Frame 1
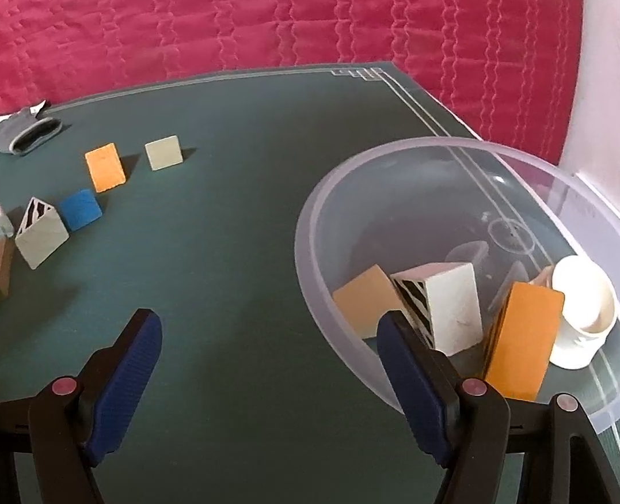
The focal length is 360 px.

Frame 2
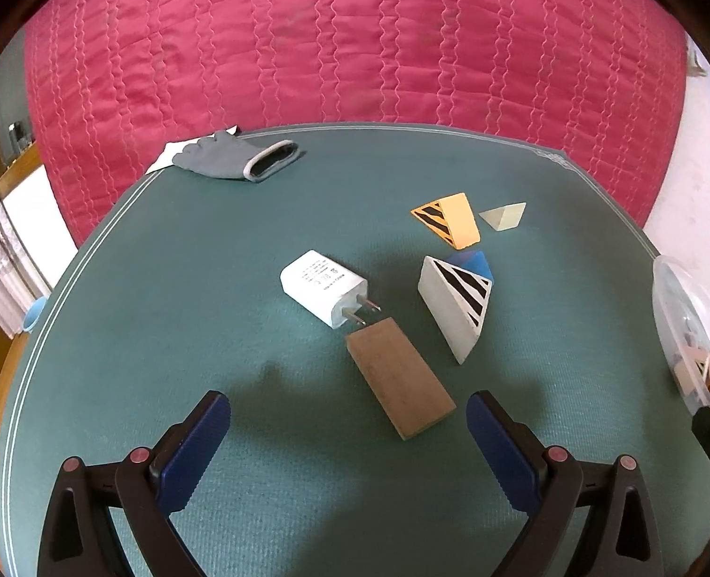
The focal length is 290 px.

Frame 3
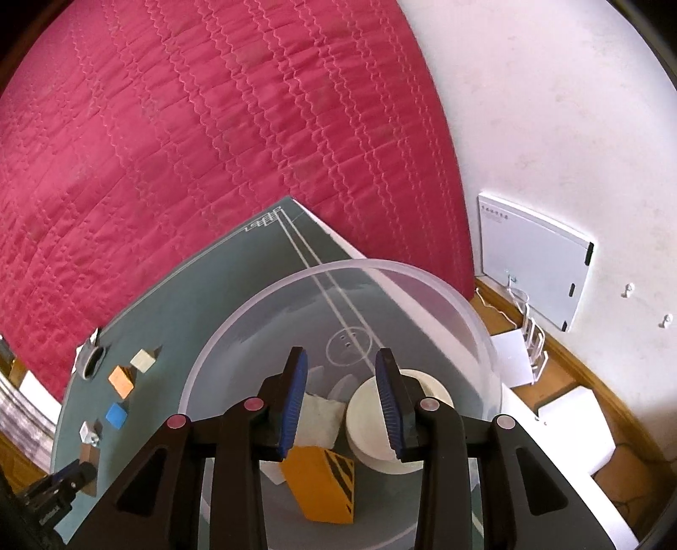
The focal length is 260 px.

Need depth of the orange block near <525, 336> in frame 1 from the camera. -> About 13.3 cm
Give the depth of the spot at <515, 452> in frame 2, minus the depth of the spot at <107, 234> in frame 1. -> -16.4 cm
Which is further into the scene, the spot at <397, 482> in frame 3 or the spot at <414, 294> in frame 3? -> The spot at <414, 294> in frame 3
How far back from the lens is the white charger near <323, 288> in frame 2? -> About 15.4 cm
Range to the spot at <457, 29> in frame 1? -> About 51.1 cm
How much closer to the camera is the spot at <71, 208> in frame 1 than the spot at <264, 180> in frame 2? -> 5.8 cm
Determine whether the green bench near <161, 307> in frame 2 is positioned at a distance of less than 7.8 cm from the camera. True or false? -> False
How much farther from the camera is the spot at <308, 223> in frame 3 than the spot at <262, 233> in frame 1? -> 16.9 cm
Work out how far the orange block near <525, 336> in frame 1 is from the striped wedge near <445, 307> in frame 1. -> About 4.2 cm
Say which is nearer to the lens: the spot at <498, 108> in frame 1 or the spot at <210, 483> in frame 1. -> The spot at <210, 483> in frame 1
